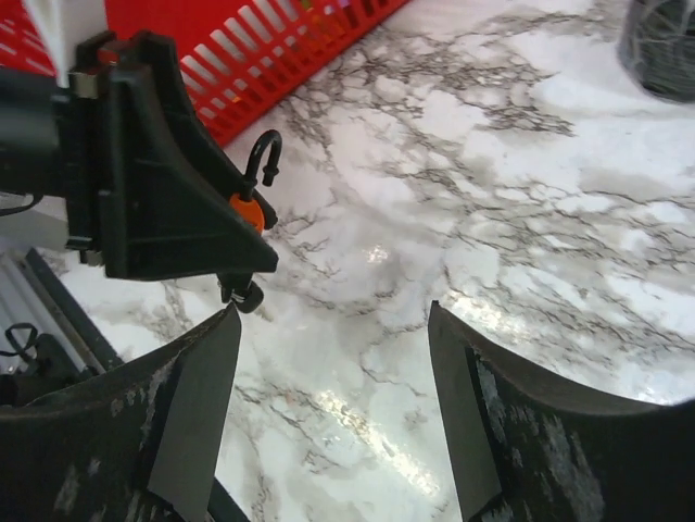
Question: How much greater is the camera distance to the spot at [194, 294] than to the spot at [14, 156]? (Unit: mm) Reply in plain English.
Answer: Approximately 239 mm.

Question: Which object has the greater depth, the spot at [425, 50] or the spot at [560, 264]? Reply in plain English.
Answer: the spot at [425, 50]

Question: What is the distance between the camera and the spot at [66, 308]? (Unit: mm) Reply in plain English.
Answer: Estimated at 505 mm.

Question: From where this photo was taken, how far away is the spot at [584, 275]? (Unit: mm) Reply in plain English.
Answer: The depth is 279 mm.

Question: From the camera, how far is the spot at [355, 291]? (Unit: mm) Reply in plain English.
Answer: Maybe 346 mm.

